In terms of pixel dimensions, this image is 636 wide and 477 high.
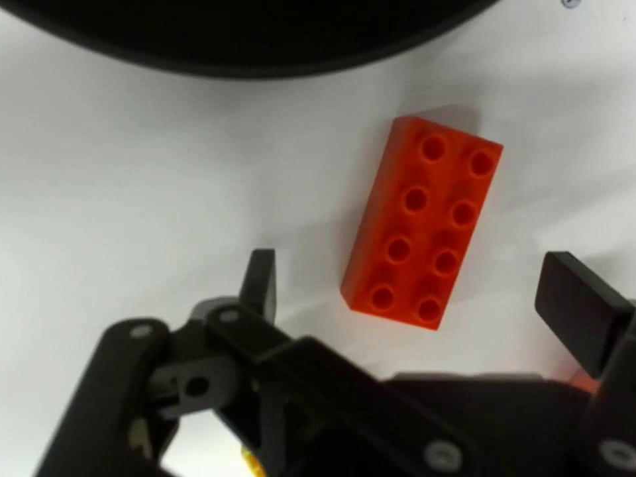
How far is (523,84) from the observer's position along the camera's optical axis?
0.168 metres

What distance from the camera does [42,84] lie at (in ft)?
0.483

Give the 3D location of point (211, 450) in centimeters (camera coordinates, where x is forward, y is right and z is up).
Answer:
(18.0, -3.9, -7.9)

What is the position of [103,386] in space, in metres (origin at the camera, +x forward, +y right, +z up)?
(0.089, -0.040, -0.027)

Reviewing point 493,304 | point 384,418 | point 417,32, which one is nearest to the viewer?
point 384,418

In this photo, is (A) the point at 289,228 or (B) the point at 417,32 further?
(A) the point at 289,228

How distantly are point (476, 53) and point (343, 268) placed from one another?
0.085 metres

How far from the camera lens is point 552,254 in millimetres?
154

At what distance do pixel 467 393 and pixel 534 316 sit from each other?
0.111 m

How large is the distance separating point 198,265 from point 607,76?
0.515 feet

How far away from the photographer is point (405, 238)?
14.9cm

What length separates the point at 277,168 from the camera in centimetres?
16.2

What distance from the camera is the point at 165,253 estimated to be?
0.163 metres

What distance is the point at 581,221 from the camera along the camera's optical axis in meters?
0.182

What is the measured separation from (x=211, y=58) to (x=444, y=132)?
78mm

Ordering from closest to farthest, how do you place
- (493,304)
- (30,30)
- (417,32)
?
(417,32) < (30,30) < (493,304)

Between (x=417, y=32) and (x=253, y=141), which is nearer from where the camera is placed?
(x=417, y=32)

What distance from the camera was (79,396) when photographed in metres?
0.087

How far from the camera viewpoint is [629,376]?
87mm

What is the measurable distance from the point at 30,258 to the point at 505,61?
0.170m

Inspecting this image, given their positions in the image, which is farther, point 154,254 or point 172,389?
point 154,254

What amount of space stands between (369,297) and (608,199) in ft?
0.335

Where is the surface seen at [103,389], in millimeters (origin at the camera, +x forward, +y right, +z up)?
(89, -39, -28)
